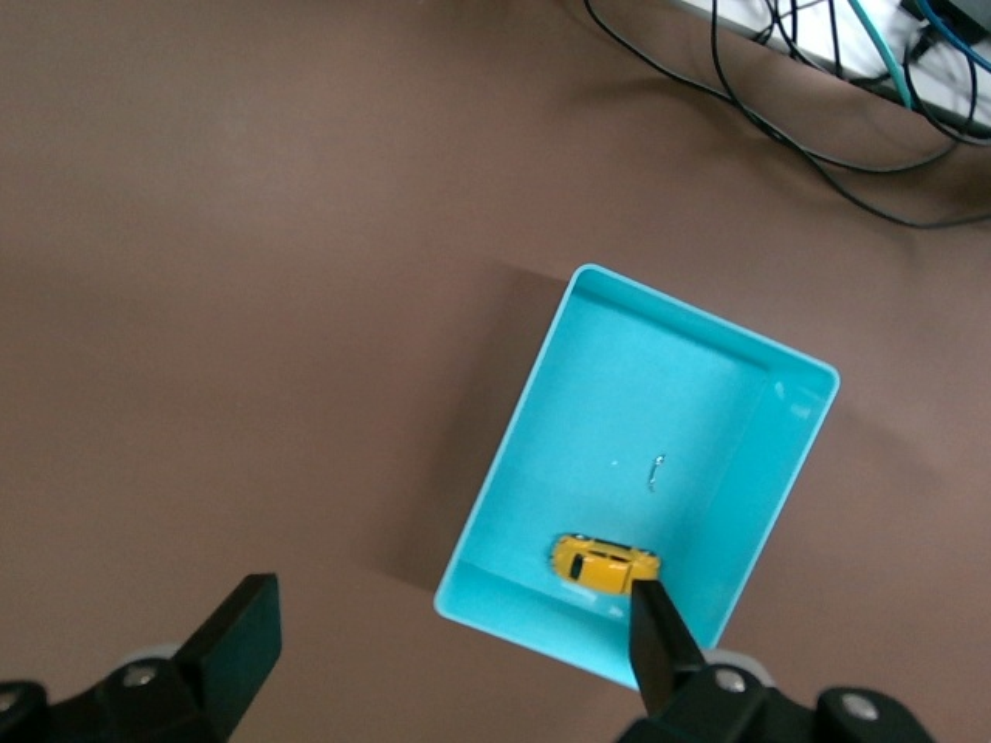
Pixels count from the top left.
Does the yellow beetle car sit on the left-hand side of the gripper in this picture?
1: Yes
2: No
2
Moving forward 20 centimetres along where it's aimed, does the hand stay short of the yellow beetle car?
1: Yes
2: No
1
